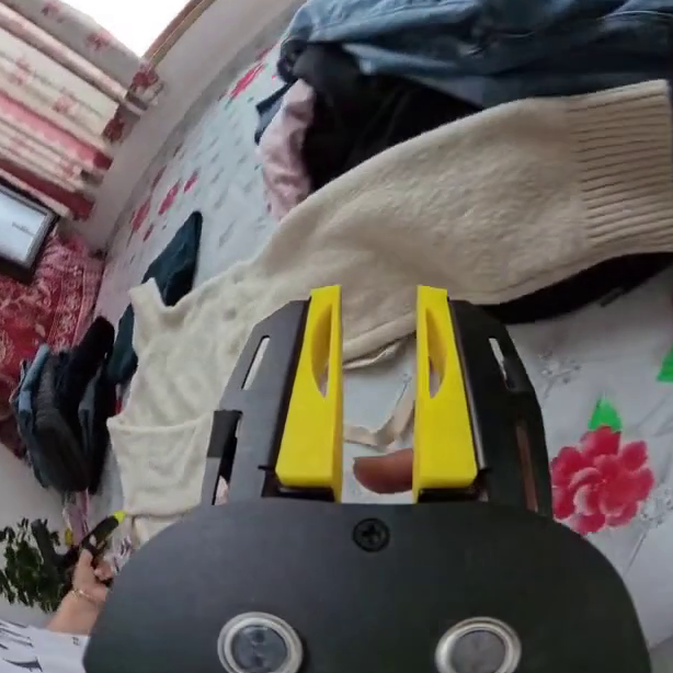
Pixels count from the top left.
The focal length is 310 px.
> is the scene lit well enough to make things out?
yes, it looks like daylight is coming in and most things are easy to see.
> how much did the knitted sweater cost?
can't tell from a photo
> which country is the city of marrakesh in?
morocco
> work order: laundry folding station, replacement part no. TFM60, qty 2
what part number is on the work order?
the part number is TFM60.
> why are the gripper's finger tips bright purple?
they're actually yellow, not purple.
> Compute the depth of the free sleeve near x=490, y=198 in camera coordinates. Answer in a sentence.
The range from the camera to the free sleeve near x=490, y=198 is 16.4 centimetres.
